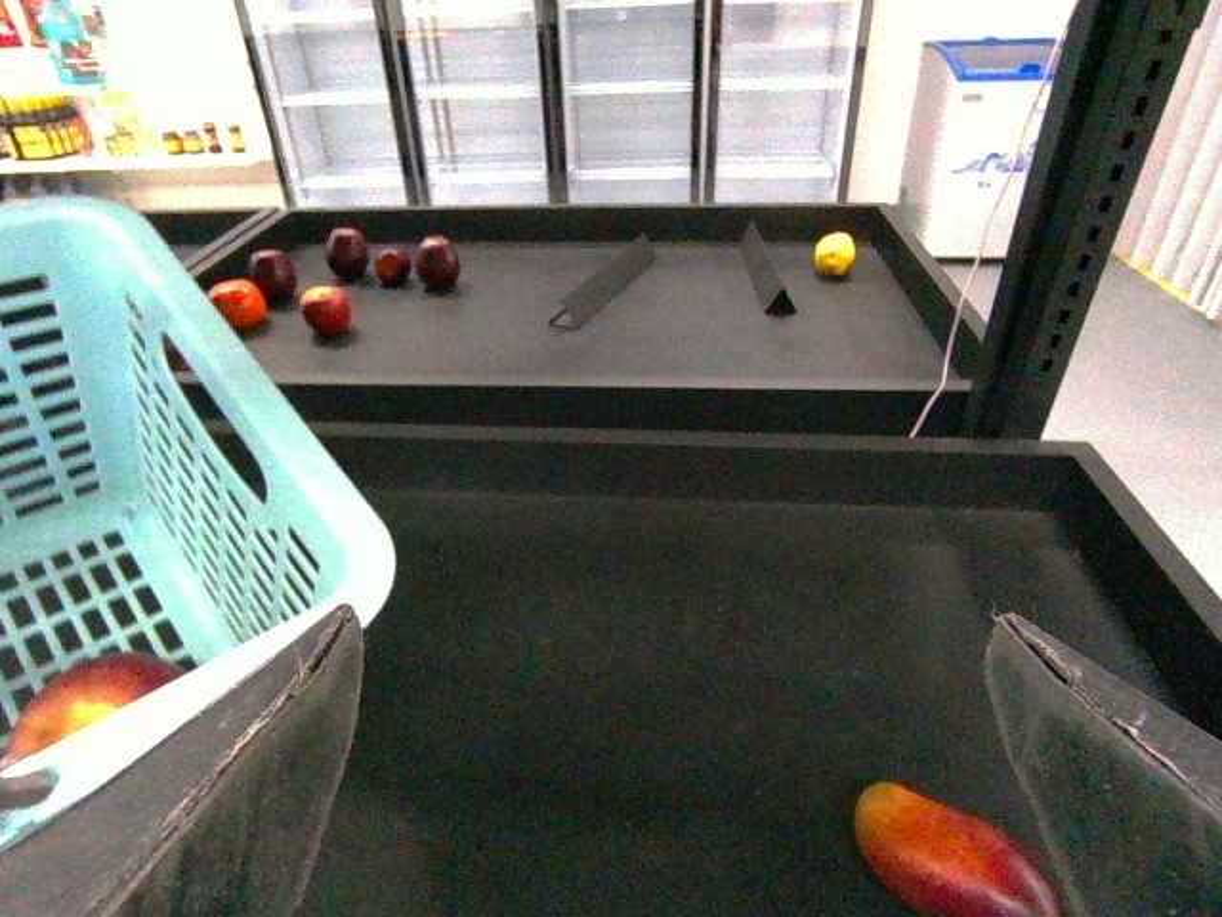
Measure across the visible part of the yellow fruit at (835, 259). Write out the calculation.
Real size ≈ 8.1 cm
Endpoints: (835, 232), (835, 279)
Size in pixels = 279 − 232 = 47 px
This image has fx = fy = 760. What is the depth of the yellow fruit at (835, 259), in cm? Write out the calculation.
Distance from the camera = focal length × real size / size in pixels = 760 × 8.1 / 47 = 131.0 cm
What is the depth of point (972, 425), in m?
0.842
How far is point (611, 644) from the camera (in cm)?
63.9
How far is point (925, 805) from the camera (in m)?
0.469
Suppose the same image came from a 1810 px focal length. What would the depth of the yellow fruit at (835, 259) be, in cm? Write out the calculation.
Distance from the camera = focal length × real size / size in pixels = 1810 × 8.1 / 47 = 311.9 cm
